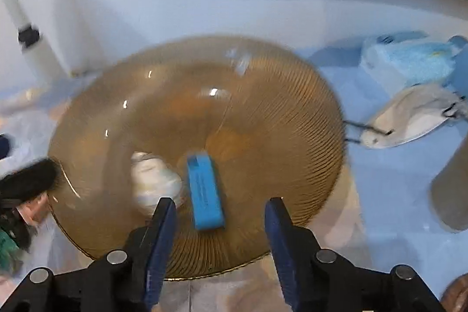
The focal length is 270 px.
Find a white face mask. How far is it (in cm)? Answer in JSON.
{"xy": [407, 119], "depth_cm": 26.1}
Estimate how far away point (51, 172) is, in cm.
13.1
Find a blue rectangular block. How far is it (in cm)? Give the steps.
Location: (205, 194)
Edges: (189, 194), (219, 189)
Apparent size = sqrt((219 - 189)**2 + (194 - 189)**2) = 30 px
Actual size ~ 2.7 cm
Depth = focal length * actual size / apparent size = 270 * 2.7 / 30 = 24.3 cm
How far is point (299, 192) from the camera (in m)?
0.211
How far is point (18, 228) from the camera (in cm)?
23.0
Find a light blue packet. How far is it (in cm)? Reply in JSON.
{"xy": [412, 63], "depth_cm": 28.7}
